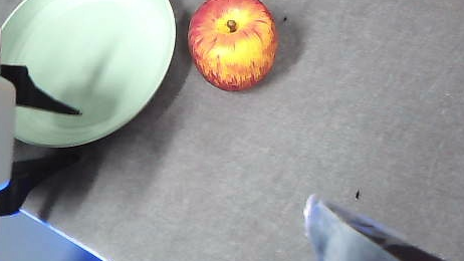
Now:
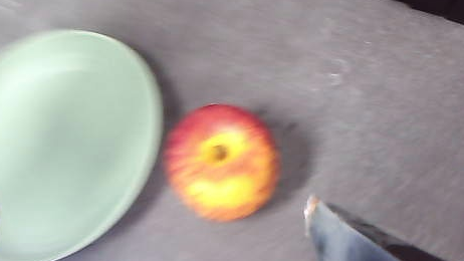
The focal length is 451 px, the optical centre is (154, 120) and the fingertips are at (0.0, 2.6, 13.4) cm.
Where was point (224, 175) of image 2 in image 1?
[236, 39]
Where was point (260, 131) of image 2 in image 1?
[261, 6]
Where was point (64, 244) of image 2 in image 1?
[102, 125]
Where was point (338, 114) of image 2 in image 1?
[321, 5]
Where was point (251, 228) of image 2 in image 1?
[259, 96]
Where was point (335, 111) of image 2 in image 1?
[318, 3]
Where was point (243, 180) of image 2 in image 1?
[251, 41]
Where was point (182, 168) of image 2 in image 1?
[202, 39]
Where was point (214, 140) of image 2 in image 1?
[225, 16]
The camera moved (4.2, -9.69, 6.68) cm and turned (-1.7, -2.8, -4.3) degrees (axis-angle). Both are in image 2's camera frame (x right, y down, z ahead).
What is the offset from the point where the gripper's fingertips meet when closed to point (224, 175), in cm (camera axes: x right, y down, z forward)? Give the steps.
In image 1: (236, 39)
Lens distortion: small
With the camera's turn undone = (236, 39) rotated by (1.7, 2.8, 4.3) degrees = (266, 32)
Parallax in y = 32 - 175 = -143 px
Pixels from centre = 32 - 120 = -88 px
Depth = (focal length * move down - pixels from centre * move ahead) / parallax = (451 * (-9.69) - (-88) * 6.68) / (-143) = (-4370.19 - (-587.84)) / (-143) = -3782.35 / (-143) = 26.4 cm
Right of the camera = (x - centre x) * depth / focal length = (224 - 154) * 26.4 / 451 = 4.1 cm
Down from the camera = (y - centre y) * depth / focal length = (175 - 120) * 26.4 / 451 = 3.2 cm
Offset = (right, down, depth) - fingertips = (4.1, 3.2, 26.4) - (0.0, 2.6, 13.4) = (4.1, 0.6, 13.0) cm
Would the fingertips close on that exact spot? no
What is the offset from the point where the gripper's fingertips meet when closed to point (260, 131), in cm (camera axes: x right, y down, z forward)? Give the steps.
In image 1: (261, 6)
Lens distortion: small
With the camera's turn undone = (261, 6) rotated by (1.7, 2.8, 4.3) degrees = (294, -1)
Parallax in y = -1 - 131 = -132 px
Pixels from centre = -1 - 120 = -121 px
Depth = (focal length * move down - pixels from centre * move ahead) / parallax = (451 * (-9.69) - (-121) * 6.68) / (-132) = (-4370.19 - (-808.28)) / (-132) = -3561.91 / (-132) = 27.0 cm
Right of the camera = (x - centre x) * depth / focal length = (260 - 154) * 27.0 / 451 = 6.3 cm
Down from the camera = (y - centre y) * depth / focal length = (131 - 120) * 27.0 / 451 = 0.7 cm
Offset = (right, down, depth) - fingertips = (6.3, 0.7, 27.0) - (0.0, 2.6, 13.4) = (6.3, -1.9, 13.6) cm
Would the fingertips close on that exact spot? no
